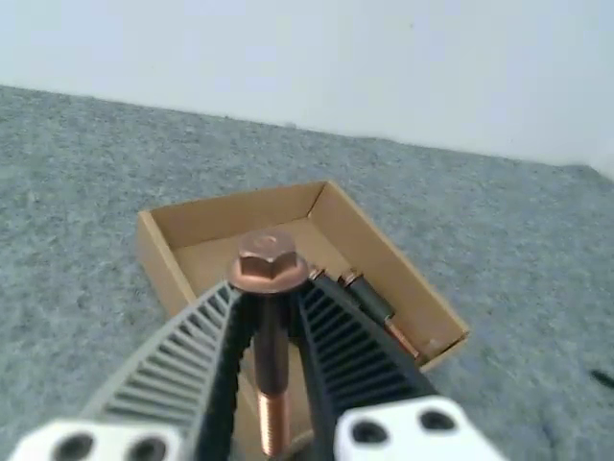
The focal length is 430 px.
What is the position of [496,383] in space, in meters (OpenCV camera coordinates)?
(0.130, 0.104, 0.299)

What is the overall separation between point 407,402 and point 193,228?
0.790 feet

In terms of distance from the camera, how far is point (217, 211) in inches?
11.70

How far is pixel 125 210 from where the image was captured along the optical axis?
310 millimetres

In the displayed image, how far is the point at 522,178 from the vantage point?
2.017ft

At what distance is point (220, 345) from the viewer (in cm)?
9.5

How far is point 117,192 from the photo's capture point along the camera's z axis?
322mm

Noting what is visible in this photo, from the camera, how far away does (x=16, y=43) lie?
14.00 inches

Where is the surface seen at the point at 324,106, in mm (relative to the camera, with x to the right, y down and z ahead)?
(19, -140, 478)

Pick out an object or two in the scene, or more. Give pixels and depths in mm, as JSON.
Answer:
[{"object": "copper bolt", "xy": [266, 327], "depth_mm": 117}]

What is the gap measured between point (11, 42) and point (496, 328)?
0.456 meters

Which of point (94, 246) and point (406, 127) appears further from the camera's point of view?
point (406, 127)

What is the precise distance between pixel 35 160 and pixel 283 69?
0.238 metres

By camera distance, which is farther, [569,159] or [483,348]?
[569,159]

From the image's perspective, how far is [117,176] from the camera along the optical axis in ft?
1.102

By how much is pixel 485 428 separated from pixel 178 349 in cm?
24.1

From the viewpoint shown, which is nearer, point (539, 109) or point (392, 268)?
point (392, 268)

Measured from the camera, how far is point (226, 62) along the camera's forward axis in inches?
16.35
